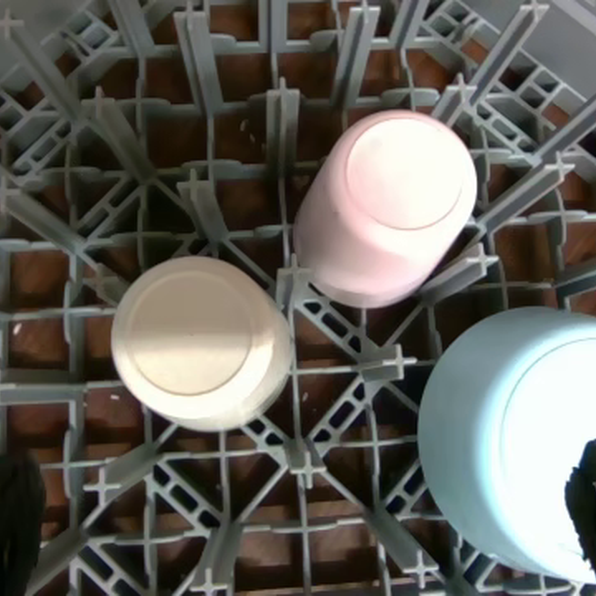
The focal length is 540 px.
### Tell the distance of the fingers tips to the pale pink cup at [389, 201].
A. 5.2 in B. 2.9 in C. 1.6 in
A

